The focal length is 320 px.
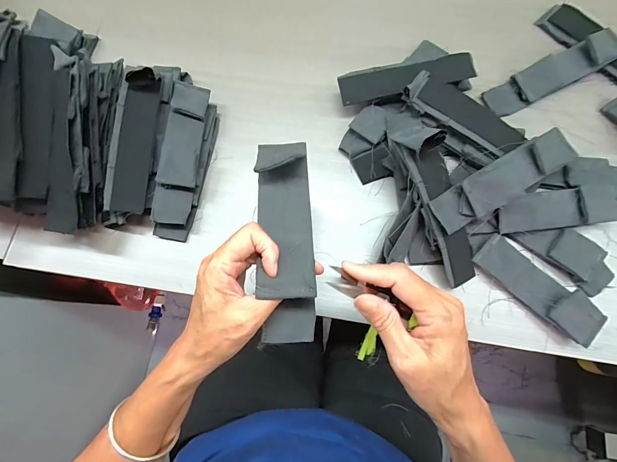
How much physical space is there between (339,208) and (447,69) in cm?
23.8

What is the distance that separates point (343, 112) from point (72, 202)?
0.37 m

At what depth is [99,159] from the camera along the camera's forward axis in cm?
40.4

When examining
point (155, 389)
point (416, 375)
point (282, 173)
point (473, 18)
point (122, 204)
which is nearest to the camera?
point (416, 375)

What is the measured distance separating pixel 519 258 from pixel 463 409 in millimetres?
246

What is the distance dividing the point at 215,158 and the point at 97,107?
153mm

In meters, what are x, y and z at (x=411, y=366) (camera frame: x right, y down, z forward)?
(0.069, 0.090, 0.212)

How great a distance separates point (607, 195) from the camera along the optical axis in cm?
39.4

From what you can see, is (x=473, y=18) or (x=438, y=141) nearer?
(x=438, y=141)

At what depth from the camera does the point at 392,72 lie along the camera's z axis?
43.3 cm

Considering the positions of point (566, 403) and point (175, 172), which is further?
point (566, 403)

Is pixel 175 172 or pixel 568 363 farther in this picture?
pixel 568 363

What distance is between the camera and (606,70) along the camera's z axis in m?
0.46

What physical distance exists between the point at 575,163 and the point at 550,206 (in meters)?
0.08

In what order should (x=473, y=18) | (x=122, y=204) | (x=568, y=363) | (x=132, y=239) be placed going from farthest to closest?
(x=568, y=363) → (x=473, y=18) → (x=132, y=239) → (x=122, y=204)

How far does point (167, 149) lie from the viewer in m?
0.40

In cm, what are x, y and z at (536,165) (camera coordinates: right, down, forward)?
(27.5, -7.9, 38.2)

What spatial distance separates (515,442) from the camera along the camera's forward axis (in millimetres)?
999

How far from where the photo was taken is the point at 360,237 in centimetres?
42.0

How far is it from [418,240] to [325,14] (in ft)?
1.57

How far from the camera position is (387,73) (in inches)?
17.11

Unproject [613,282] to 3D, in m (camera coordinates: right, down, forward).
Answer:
(0.377, 0.063, 0.393)

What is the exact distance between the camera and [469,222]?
382mm
